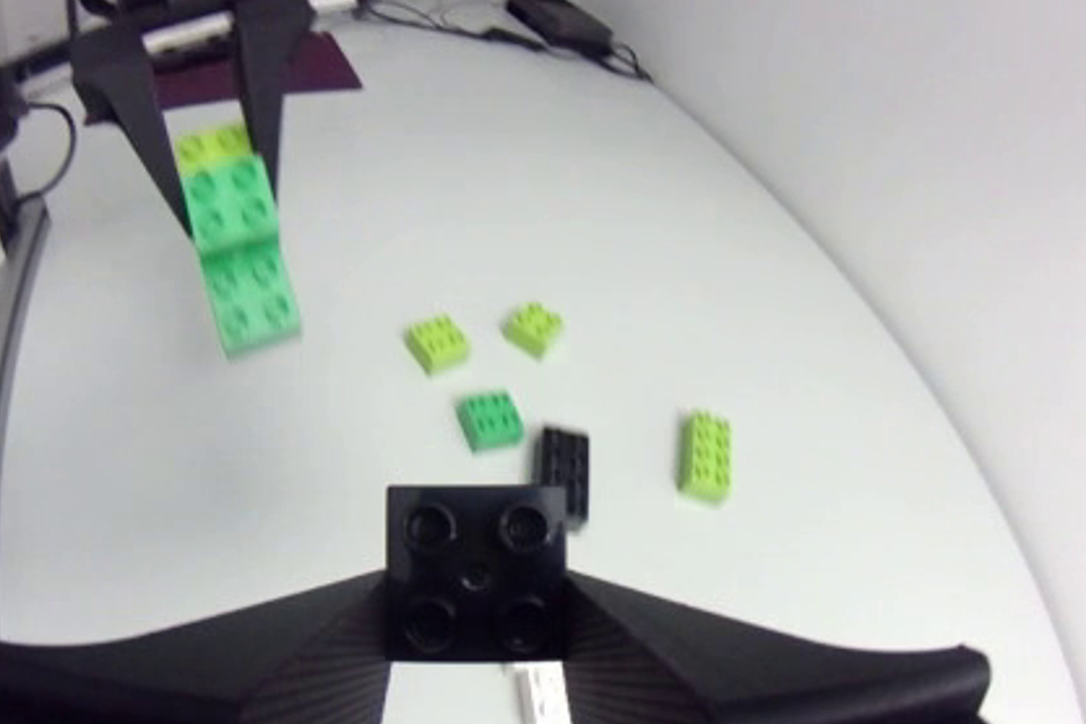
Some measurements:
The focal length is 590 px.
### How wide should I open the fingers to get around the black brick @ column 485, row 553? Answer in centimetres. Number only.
3.1

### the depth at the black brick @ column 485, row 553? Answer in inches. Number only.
3.9

